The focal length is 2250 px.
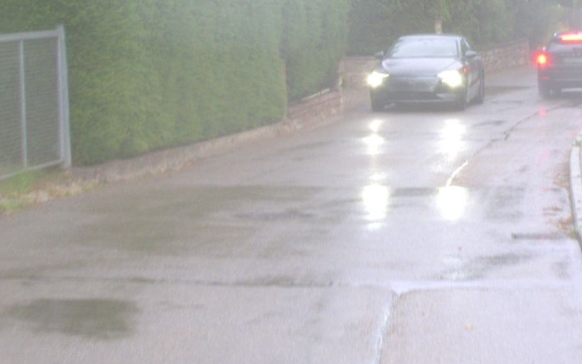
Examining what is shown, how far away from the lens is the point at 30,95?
78.6 feet

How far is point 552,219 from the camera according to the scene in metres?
18.0

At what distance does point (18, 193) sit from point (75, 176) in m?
1.93

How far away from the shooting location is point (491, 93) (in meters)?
44.3

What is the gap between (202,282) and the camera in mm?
14163

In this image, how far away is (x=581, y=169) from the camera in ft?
80.2

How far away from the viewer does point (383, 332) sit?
468 inches

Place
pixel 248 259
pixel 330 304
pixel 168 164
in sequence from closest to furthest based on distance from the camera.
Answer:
pixel 330 304 → pixel 248 259 → pixel 168 164

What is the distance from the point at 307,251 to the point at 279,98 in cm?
1863

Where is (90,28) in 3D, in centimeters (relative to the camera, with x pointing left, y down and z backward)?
(212, -161, -2389)

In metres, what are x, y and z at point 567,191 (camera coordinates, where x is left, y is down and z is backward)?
(-2.60, 0.09, -21.07)

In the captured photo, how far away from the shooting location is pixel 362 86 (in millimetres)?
43867

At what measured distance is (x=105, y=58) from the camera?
2404 cm

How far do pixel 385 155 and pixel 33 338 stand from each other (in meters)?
15.7

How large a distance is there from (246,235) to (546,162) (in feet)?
31.0

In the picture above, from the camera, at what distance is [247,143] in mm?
28968

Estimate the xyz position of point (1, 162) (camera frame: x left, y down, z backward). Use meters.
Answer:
(2.51, -0.17, -19.69)

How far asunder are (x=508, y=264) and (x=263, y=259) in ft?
5.43

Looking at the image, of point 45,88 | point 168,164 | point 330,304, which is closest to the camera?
point 330,304

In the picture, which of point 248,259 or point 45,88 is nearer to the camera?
point 248,259

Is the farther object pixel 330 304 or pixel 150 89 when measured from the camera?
pixel 150 89

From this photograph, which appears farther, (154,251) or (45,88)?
(45,88)

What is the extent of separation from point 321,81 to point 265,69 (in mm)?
6469
